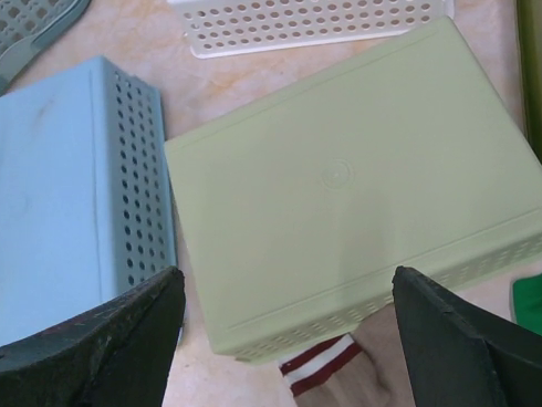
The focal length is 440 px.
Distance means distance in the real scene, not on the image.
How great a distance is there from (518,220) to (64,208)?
0.37 meters

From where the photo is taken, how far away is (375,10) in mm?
422

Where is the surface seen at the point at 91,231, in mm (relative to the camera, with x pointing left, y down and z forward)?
(154, 25, 382)

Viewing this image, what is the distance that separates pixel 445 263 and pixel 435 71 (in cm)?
15.2

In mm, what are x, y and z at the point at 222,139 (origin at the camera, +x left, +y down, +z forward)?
(40, -54, 373)

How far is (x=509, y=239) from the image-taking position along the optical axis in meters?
0.28

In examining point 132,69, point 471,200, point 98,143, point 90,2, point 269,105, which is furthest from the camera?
point 90,2

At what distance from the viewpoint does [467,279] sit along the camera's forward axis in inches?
12.93

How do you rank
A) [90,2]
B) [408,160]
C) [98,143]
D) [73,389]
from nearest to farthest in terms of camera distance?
[73,389]
[408,160]
[98,143]
[90,2]

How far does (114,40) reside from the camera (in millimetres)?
569

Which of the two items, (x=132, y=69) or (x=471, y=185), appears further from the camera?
(x=132, y=69)

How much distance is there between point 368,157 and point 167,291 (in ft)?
0.76

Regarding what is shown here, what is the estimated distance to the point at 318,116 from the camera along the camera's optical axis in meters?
0.35

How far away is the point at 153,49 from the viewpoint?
54.4 centimetres

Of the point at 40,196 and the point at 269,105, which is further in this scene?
the point at 40,196

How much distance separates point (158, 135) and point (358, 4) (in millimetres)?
247

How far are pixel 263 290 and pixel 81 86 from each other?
0.28 m

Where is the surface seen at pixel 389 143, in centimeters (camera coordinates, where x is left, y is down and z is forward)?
(-9.0, -4.6, 32.4)

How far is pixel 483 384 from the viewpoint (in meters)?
0.08

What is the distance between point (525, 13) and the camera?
38.7cm

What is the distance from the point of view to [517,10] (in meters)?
0.41

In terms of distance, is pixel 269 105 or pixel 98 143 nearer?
pixel 269 105

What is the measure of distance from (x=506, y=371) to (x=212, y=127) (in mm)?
337
